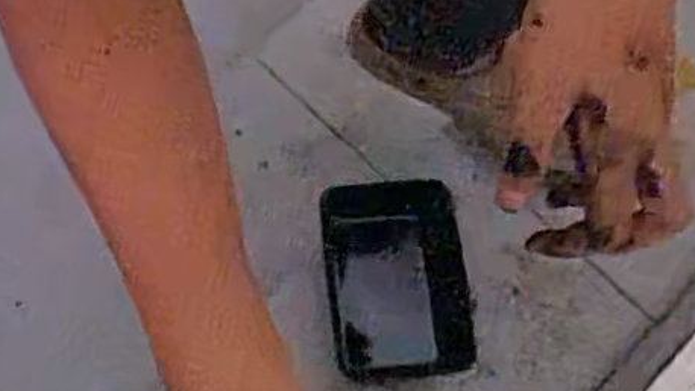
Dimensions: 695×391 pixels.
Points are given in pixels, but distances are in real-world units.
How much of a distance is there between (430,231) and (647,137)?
1.379 ft

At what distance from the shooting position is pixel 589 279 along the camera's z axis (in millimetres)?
812

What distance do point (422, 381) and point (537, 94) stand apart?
17.95 inches

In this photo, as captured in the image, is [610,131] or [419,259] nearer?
[610,131]

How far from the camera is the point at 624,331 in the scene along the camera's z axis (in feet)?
2.67

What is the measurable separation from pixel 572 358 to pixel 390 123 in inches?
14.91

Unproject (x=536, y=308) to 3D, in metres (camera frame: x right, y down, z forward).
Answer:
(0.172, 0.104, 0.811)

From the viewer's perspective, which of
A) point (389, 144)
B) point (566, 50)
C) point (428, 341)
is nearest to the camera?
point (566, 50)

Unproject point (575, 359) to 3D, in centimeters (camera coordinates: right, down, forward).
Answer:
(20.5, 15.0, 80.0)

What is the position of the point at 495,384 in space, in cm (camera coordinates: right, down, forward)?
(13.3, 17.2, 79.2)

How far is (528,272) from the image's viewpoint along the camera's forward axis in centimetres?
81.5

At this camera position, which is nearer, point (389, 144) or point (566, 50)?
point (566, 50)

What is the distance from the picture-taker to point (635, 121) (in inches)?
14.86

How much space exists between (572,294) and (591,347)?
5.0 centimetres

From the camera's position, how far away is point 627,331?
0.81 m

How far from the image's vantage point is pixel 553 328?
80.6cm

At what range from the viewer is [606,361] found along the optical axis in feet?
2.63

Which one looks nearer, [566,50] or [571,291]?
[566,50]

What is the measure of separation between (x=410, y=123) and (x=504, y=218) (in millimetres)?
263

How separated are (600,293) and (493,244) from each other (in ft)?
0.34

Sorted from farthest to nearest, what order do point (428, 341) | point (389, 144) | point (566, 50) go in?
point (389, 144) > point (428, 341) > point (566, 50)

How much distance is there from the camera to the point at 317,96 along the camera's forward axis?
1.06 metres

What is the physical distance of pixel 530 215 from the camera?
0.83m
